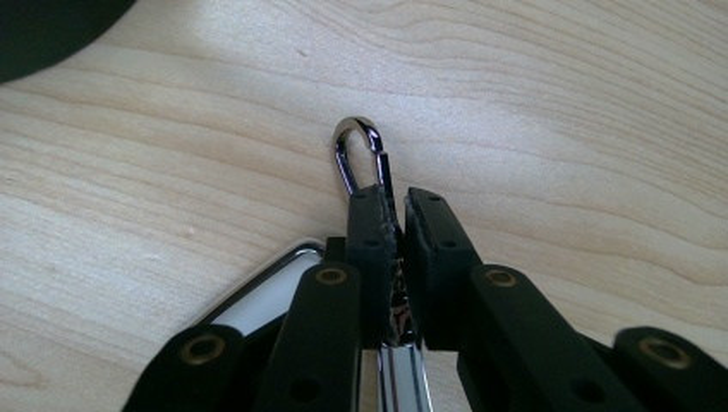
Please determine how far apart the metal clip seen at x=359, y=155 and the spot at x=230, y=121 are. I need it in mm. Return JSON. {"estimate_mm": 43}
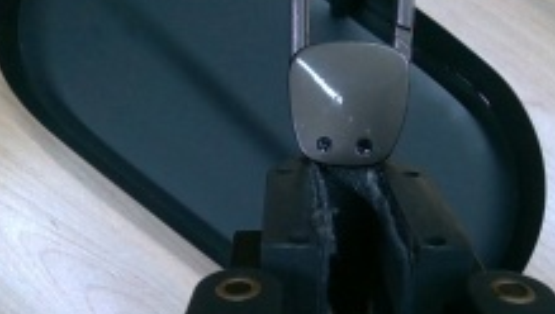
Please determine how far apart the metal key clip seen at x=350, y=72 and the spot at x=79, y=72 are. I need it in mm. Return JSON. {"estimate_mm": 230}
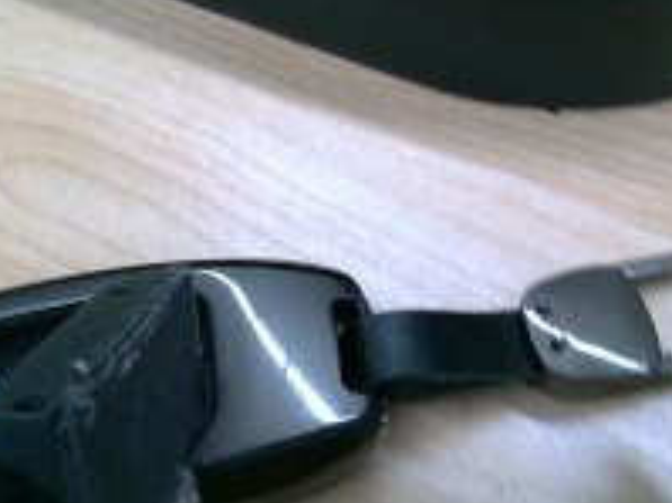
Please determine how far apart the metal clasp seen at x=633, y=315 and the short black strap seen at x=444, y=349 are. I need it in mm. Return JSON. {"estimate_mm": 34}
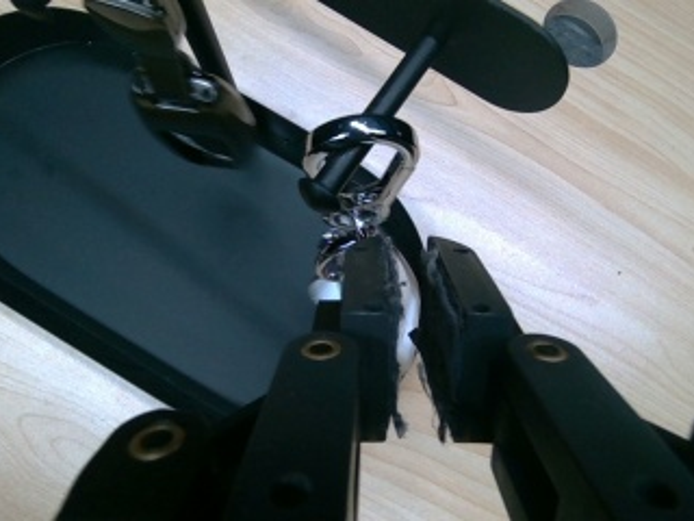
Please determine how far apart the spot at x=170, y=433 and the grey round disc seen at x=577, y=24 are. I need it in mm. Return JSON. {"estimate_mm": 348}
